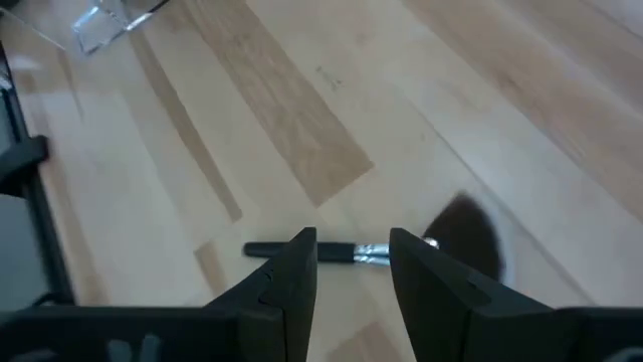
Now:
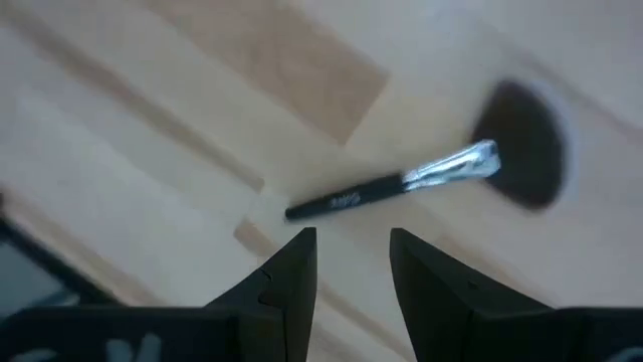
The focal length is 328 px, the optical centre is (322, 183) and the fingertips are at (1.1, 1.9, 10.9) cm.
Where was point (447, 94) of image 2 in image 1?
[414, 192]
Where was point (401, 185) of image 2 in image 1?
[353, 254]
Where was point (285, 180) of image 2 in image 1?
[260, 220]
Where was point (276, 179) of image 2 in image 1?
[253, 217]
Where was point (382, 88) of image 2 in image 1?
[364, 172]
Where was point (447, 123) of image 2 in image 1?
[409, 214]
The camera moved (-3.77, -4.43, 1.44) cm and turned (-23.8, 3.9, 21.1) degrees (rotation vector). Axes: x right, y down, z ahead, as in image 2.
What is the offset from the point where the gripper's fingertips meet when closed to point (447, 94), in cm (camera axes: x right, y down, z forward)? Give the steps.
Same point in image 1: (414, 192)
Lens distortion: small
Without the rotation = (414, 192) rotated by (23.8, -3.9, -21.1) degrees = (369, 19)
Parallax in x = 369 − 447 = -78 px
Pixels from centre = 369 − 322 = 47 px
Depth = (focal length × move right − pixels from centre × move ahead) ÷ parallax = (328 × (-3.77) − 47 × 1.44) ÷ (-78) = (-1236.56 − 67.68) ÷ (-78) = -1304.24 ÷ (-78) = 16.7 cm
Right of the camera = (x − centre x) × depth ÷ focal length = (447 − 322) × 16.7 ÷ 328 = 6.4 cm
Down from the camera = (y − centre y) × depth ÷ focal length = (94 − 183) × 16.7 ÷ 328 = -4.5 cm
Offset = (right, down, depth) − fingertips = (6.4, -4.5, 16.7) − (1.1, 1.9, 10.9) = (5.3, -6.4, 5.8) cm
Is that point where the fingertips would close? no
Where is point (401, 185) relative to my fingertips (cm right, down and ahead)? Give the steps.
Same point in image 1: (353, 254)
Lens distortion: small
Without the rotation = (353, 254) rotated by (23.8, -3.9, -21.1) degrees = (329, 107)
Parallax in y = 107 − 185 = -78 px
Pixels from centre = 107 − 183 = -76 px
Depth = (focal length × move down − pixels from centre × move ahead) ÷ parallax = (328 × (-4.43) − (-76) × 1.44) ÷ (-78) = (-1453.04 − (-109.44)) ÷ (-78) = -1343.6 ÷ (-78) = 17.2 cm
Right of the camera = (x − centre x) × depth ÷ focal length = (401 − 322) × 17.2 ÷ 328 = 4.1 cm
Down from the camera = (y − centre y) × depth ÷ focal length = (185 − 183) × 17.2 ÷ 328 = 0.1 cm
Offset = (right, down, depth) − fingertips = (4.1, 0.1, 17.2) − (1.1, 1.9, 10.9) = (3.0, -1.8, 6.3) cm
Is that point where the fingertips would close? no
